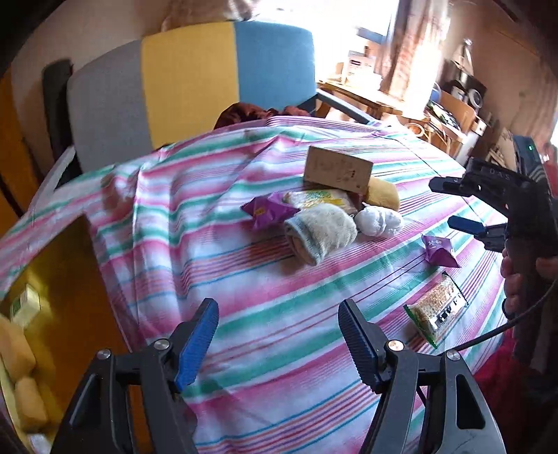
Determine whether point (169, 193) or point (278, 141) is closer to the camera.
point (169, 193)
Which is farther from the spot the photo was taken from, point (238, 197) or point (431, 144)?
point (431, 144)
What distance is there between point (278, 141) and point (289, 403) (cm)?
40.0
